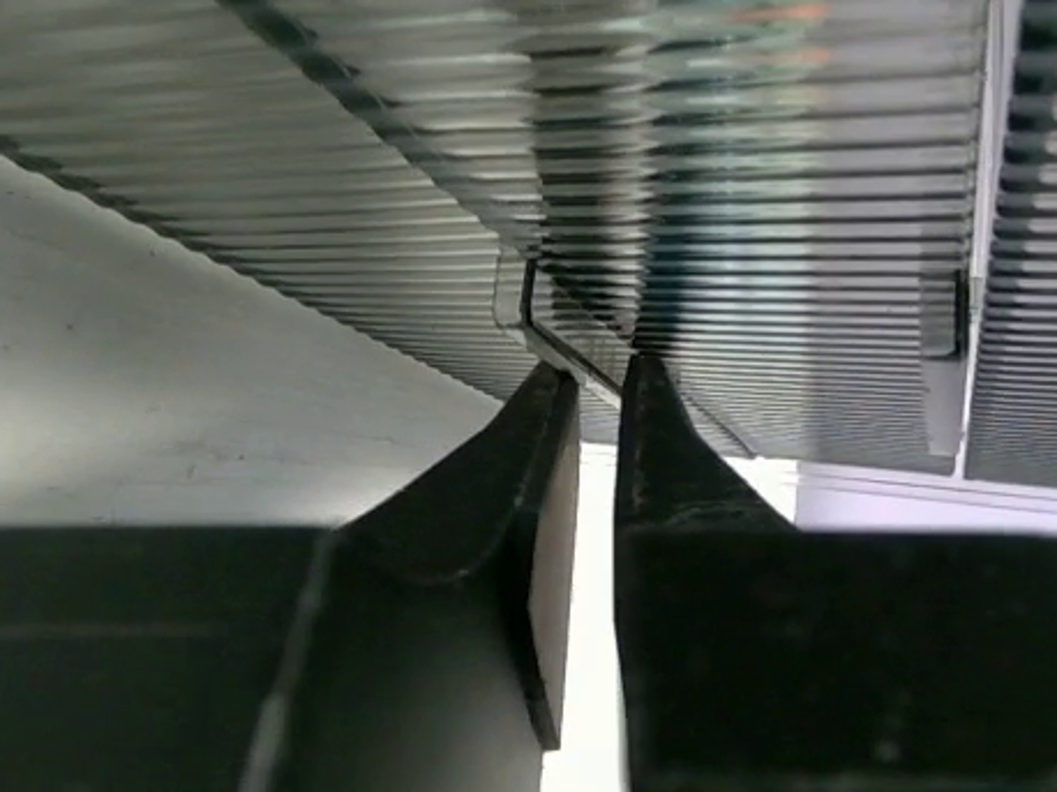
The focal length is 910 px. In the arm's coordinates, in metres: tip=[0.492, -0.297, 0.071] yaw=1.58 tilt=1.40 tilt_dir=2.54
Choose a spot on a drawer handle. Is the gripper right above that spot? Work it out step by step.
Drawer handle: pixel (555, 342)
Where the gripper would land: (603, 376)
Offset right in the image ≈ -0.022 m
Offset up in the image ≈ 0.006 m
Image right, in the arm's axes = (cos(yaw), sin(yaw)) = (cos(1.58), sin(1.58)) = (-0.009, 1.000)
Image up, in the arm's axes = (-sin(yaw), cos(yaw)) = (-1.000, -0.009)
Move = offset right × image right + offset up × image up = -0.022 × (-0.009, 1.000) + 0.006 × (-1.000, -0.009) = (-0.006, -0.022) m
New position = tip + move = (0.492, -0.297) + (-0.006, -0.022) = (0.486, -0.319) m
Length of the move = √((-0.006)² + (-0.022)²) = 0.023 m
Lined up (within 0.02 m)? 0.023 ≥ 0.02, so no
